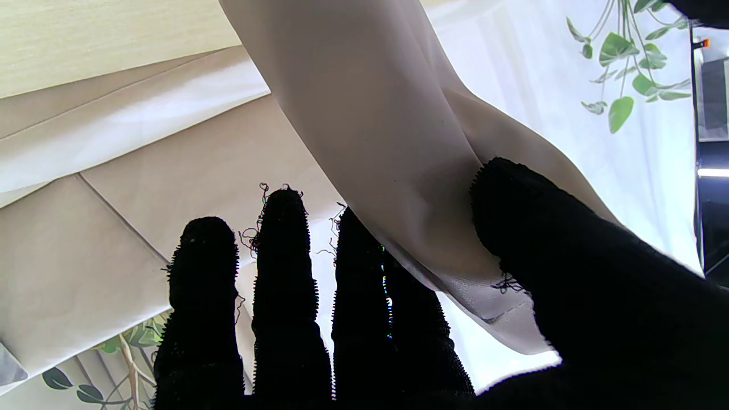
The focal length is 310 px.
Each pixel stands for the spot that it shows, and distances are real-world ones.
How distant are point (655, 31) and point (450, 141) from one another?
1.120m

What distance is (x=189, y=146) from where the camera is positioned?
0.454 m

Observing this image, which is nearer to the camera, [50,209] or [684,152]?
[50,209]

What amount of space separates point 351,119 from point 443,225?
4.4 cm

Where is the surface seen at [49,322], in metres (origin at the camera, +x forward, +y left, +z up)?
(0.404, 0.410, -0.156)

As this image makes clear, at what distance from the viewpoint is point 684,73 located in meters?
0.830

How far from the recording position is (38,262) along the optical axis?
1.330 feet

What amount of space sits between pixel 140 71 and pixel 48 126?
0.429ft

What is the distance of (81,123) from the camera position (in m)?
0.396

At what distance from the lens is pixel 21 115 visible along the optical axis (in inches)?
14.53

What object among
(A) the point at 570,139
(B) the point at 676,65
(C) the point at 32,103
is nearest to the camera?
(C) the point at 32,103

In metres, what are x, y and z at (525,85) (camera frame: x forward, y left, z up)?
(0.663, -0.357, 0.256)

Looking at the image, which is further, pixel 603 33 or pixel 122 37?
pixel 603 33

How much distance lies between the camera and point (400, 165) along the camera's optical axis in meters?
0.097

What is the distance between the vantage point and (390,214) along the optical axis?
100 mm

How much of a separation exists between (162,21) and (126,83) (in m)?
0.140

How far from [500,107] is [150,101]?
612 millimetres

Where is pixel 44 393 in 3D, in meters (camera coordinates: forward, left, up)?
(0.396, 0.410, -0.247)

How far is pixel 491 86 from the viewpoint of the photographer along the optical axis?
626 millimetres

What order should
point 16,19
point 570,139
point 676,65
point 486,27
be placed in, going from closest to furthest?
1. point 16,19
2. point 486,27
3. point 570,139
4. point 676,65

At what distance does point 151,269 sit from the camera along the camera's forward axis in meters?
0.431

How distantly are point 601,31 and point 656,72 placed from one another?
19.9cm

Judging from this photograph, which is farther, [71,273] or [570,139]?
[570,139]
